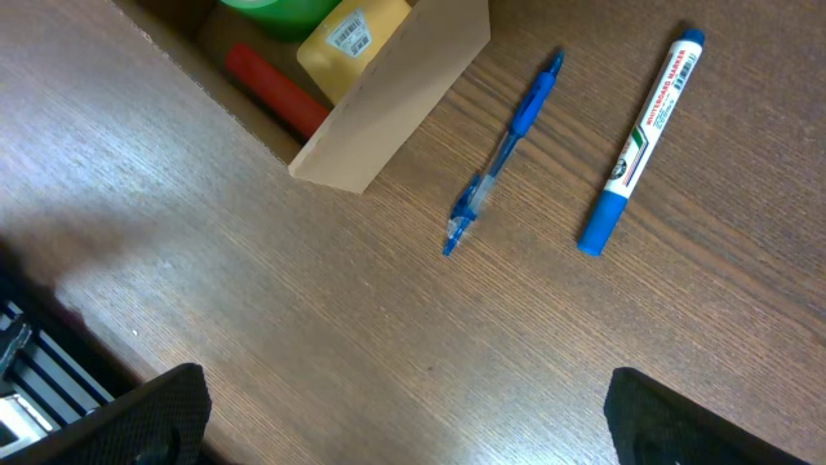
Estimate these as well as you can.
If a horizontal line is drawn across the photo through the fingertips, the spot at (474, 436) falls below it.
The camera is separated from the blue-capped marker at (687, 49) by 23 centimeters.
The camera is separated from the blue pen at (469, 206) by 27 centimeters.
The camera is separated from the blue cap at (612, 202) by 24 centimeters.
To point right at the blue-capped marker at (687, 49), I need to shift 16 centimeters right and 7 centimeters up.
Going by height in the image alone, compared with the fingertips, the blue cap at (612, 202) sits higher.
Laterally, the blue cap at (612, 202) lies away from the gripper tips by 12 centimeters right.
